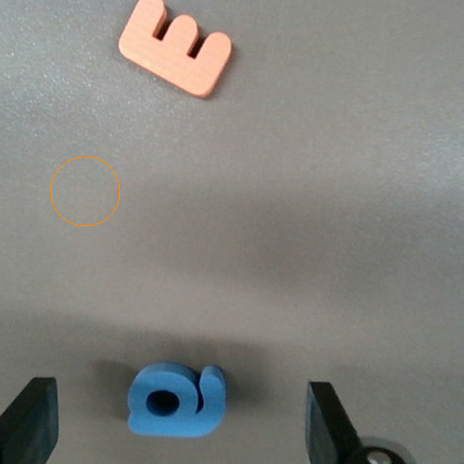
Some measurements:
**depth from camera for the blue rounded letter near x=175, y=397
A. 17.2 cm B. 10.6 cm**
A

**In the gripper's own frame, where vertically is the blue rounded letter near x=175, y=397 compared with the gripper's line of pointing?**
Up: 0.1 cm

